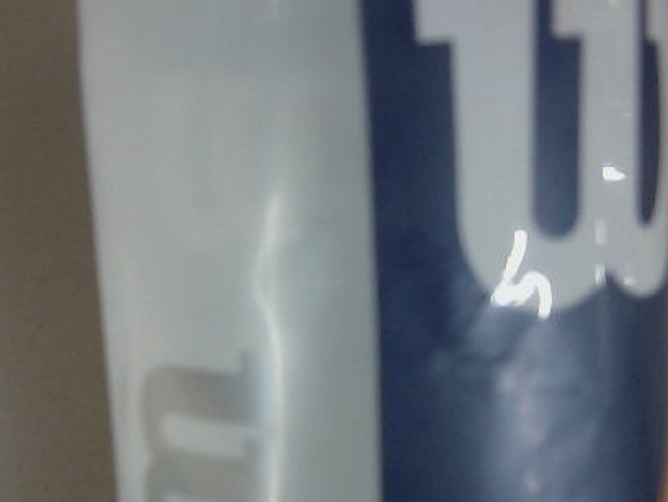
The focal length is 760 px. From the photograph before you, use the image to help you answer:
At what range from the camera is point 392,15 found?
0.080m

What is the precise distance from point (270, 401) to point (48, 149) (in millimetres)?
84

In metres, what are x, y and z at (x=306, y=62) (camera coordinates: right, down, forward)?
(-0.003, -0.020, 0.080)

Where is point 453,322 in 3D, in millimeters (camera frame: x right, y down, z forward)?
(13, 8, 81)

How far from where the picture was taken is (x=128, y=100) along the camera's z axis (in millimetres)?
86

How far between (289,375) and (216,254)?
0.050 feet

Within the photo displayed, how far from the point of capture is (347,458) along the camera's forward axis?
0.080 meters

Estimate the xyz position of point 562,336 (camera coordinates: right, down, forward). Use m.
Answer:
(0.026, 0.010, 0.086)

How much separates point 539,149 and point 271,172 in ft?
0.097

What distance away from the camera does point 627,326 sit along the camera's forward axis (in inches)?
3.72

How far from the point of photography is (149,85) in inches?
3.31

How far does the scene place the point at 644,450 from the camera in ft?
0.312

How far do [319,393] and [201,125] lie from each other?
3.1cm

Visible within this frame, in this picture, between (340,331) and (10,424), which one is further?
(10,424)

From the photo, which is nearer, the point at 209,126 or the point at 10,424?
the point at 209,126

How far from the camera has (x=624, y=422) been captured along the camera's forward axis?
3.64 inches

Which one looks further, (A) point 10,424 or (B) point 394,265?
(A) point 10,424

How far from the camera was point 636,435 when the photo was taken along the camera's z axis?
0.094 metres

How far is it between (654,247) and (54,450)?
0.115 meters

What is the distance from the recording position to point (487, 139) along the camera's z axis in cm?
8.2
